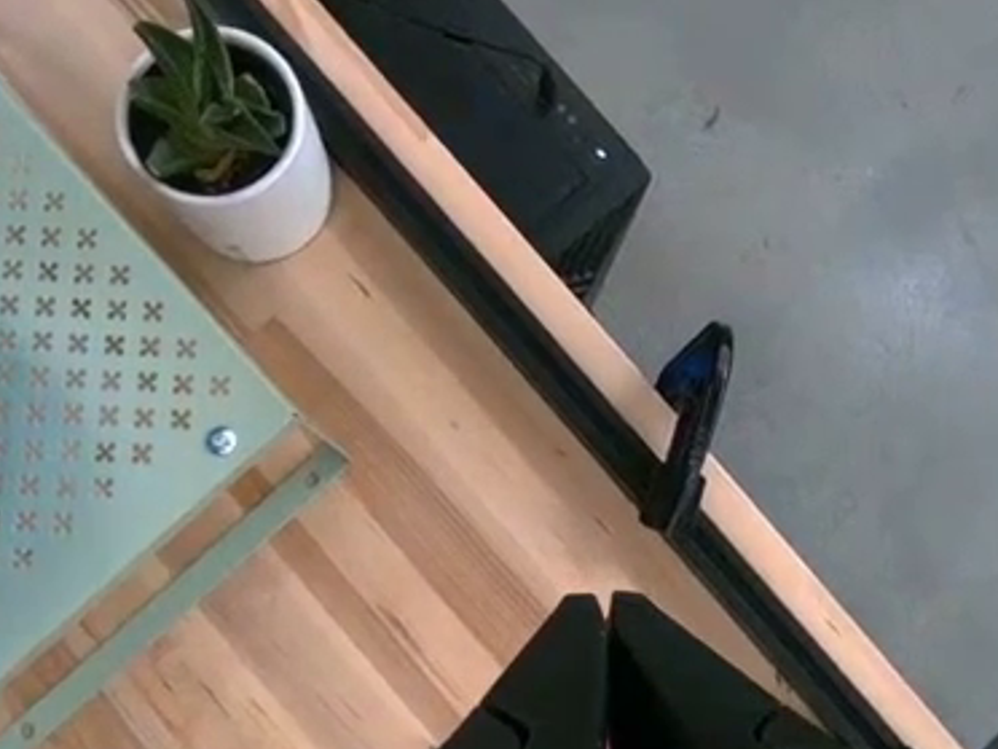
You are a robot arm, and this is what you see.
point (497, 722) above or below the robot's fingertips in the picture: below
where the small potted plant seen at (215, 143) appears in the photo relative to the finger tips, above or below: above
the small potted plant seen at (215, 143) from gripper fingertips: 12 in
